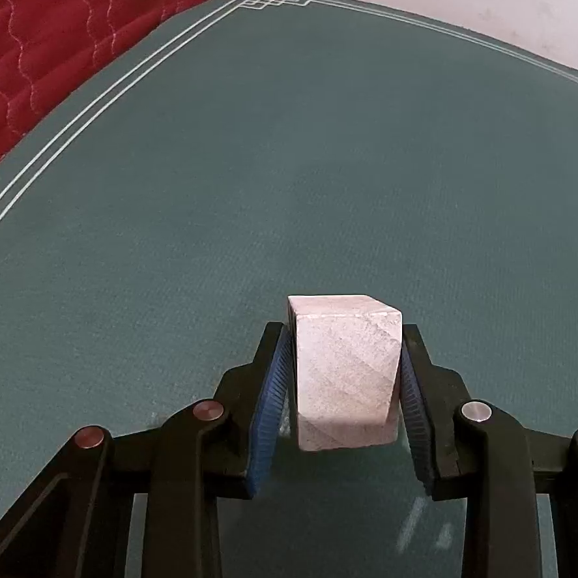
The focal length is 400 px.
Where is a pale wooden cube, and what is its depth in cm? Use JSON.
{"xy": [346, 336], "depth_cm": 10.2}
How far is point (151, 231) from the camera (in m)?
0.18
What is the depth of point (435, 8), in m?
0.46
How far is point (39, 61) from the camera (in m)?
0.21
